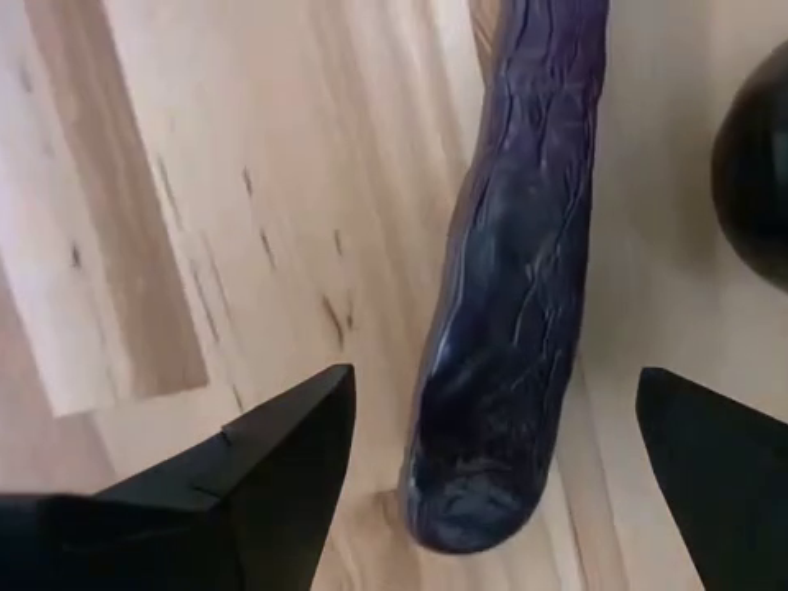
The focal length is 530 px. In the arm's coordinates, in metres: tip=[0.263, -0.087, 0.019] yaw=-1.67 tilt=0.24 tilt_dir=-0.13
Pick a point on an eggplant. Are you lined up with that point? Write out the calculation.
Eggplant: at (514, 279)
Going straight down, the gripper lands at: (508, 392)
Error right in the image ≈ 0.000 m
Error up in the image ≈ 0.024 m
Image right, in the arm's axes = (cos(yaw), sin(yaw)) = (cos(-1.67), sin(-1.67)) = (-0.099, -0.995)
Image up, in the arm's axes = (-sin(yaw), cos(yaw)) = (0.995, -0.099)
Move = error right × image right + error up × image up = 0.000 × (-0.099, -0.995) + 0.024 × (0.995, -0.099) = (0.024, -0.002) m
Target = tip + move = (0.263, -0.087) + (0.024, -0.002) = (0.287, -0.089) m
Length of the move = √(0.024² + (-0.002)²) = 0.024 m
Lined up (within 0.02 m)? 0.024 ≥ 0.02, so no
